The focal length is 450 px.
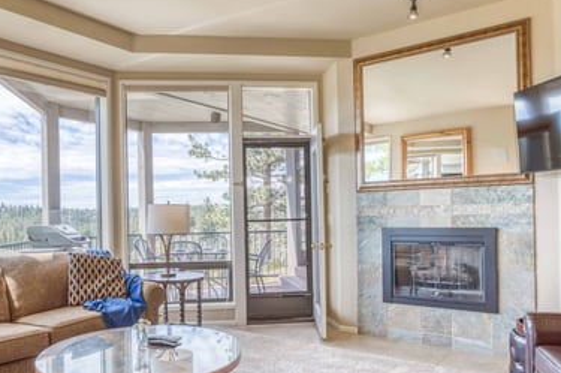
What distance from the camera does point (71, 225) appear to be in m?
4.08

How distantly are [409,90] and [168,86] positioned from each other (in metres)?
2.35

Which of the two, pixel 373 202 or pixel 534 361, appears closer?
pixel 534 361

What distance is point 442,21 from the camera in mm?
4110

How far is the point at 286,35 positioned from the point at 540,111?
2.16m

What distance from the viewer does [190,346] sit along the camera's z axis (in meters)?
2.33

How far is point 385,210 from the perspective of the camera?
429 cm

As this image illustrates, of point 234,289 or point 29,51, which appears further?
point 234,289

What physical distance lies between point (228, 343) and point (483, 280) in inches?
96.4

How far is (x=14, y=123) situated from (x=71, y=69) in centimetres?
76

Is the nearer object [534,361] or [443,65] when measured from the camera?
[534,361]

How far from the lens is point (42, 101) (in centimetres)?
395

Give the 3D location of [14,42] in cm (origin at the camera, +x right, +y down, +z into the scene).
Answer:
(-226, -121, 365)

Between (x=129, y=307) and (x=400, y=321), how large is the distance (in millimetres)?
2439

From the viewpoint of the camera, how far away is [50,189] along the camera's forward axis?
3.91m

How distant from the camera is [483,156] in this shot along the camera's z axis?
387 cm

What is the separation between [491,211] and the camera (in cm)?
385

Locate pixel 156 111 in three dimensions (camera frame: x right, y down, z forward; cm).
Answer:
(-133, -79, 468)

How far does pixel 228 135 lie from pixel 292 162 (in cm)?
77

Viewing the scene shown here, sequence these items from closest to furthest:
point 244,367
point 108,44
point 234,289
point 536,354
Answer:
point 536,354
point 244,367
point 108,44
point 234,289

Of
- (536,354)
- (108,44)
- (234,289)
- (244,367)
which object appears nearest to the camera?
(536,354)

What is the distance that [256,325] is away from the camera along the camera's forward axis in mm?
4528

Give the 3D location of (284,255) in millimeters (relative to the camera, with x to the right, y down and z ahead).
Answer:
(34, 756, 4847)
